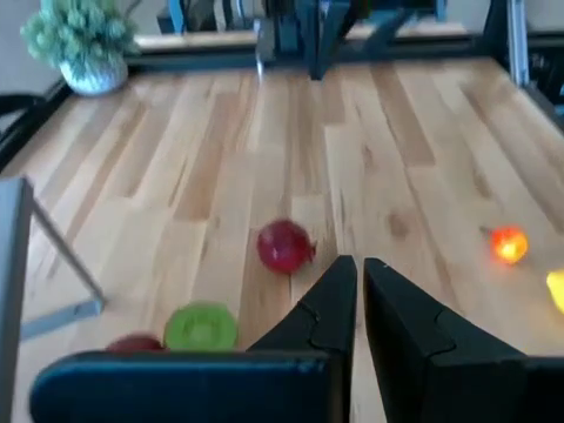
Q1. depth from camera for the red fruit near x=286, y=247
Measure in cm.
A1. 32.8 cm

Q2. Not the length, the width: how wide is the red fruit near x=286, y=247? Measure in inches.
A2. 1.8 in

